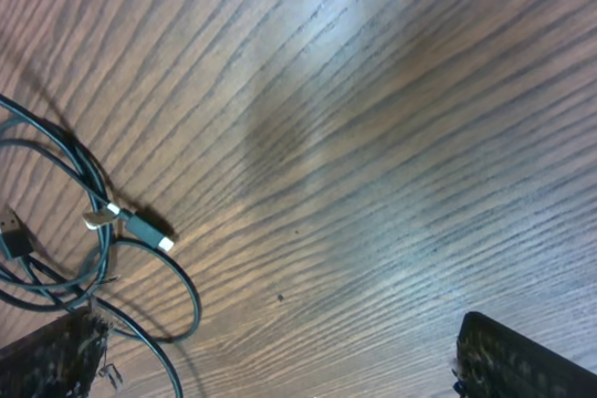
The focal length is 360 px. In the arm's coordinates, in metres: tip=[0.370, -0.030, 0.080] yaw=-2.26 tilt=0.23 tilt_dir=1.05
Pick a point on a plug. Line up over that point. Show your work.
Plug: at (10, 233)
Where the gripper would land: (328, 190)
Gap right in the image ≈ -0.202 m
Gap up in the image ≈ -0.049 m
Image right, in the arm's axes = (cos(yaw), sin(yaw)) = (cos(-2.26), sin(-2.26)) = (-0.636, -0.772)
Image up, in the arm's axes = (-sin(yaw), cos(yaw)) = (0.772, -0.636)
Move = gap right × image right + gap up × image up = -0.202 × (-0.636, -0.772) + (-0.049) × (0.772, -0.636) = (0.091, 0.187) m
Target = tip + move = (0.370, -0.030) + (0.091, 0.187) = (0.461, 0.157) m
Distance to move = √(0.091² + 0.187²) = 0.208 m
Lined up before moving (within 0.02 m)? 0.208 ≥ 0.02, so no
